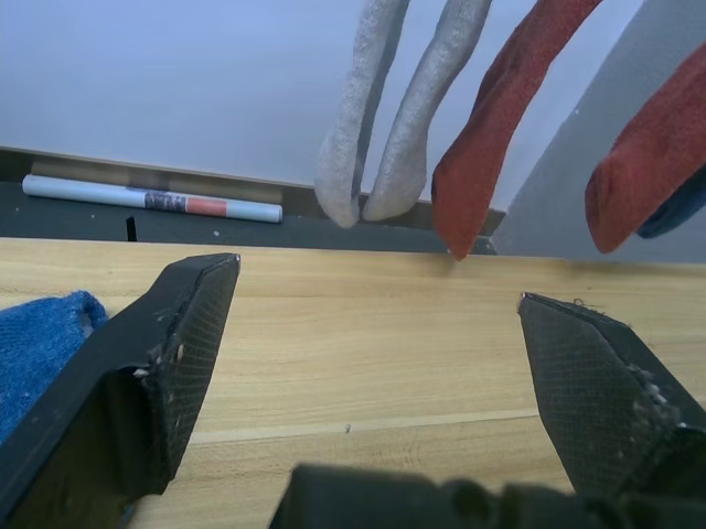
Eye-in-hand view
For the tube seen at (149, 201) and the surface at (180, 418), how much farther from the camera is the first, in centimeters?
About 97.9cm
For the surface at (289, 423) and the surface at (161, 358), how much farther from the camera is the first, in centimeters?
About 15.3cm
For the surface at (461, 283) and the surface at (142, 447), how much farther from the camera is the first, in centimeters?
About 26.1cm
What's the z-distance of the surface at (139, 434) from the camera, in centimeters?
About 6.5cm
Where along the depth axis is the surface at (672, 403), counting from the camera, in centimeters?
About 6.3cm
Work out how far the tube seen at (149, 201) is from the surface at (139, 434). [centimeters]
About 109.7cm
